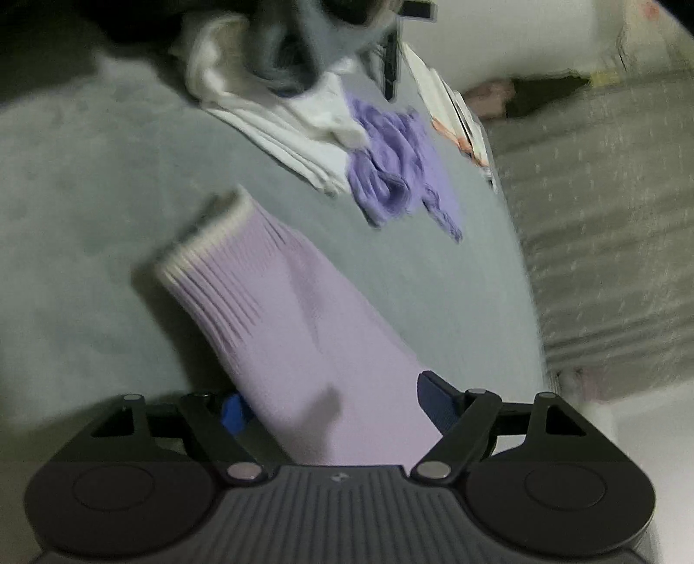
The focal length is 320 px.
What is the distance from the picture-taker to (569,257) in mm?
1854

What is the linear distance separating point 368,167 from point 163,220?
0.706 feet

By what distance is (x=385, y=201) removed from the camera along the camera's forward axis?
0.308 m

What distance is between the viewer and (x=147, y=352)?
11.7cm

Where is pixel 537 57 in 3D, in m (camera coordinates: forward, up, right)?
(1.358, 1.599, 1.288)

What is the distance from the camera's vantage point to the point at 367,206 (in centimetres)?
28.5

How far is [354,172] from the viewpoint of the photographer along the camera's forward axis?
287 millimetres

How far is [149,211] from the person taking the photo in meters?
0.130

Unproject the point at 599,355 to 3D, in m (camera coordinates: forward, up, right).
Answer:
(1.775, -0.396, 1.890)

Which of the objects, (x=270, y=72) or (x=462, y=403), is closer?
(x=462, y=403)

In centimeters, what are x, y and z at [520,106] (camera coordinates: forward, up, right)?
(170.5, 136.3, 125.9)

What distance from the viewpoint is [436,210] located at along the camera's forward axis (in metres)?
0.426

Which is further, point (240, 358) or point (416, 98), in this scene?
point (416, 98)

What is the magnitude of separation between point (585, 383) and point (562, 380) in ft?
0.645

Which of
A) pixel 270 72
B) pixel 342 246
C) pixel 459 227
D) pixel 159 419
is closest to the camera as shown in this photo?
pixel 159 419

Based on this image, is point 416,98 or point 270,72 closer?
point 270,72

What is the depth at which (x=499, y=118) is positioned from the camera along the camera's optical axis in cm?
184.8

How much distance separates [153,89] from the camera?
14.1 cm

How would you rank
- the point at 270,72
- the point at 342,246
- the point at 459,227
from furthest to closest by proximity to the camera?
the point at 459,227, the point at 342,246, the point at 270,72

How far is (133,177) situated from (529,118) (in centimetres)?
261.7

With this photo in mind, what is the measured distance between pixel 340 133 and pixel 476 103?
2.290 meters

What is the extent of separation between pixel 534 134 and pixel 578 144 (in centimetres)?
35.5

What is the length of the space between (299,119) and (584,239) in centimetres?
235.7
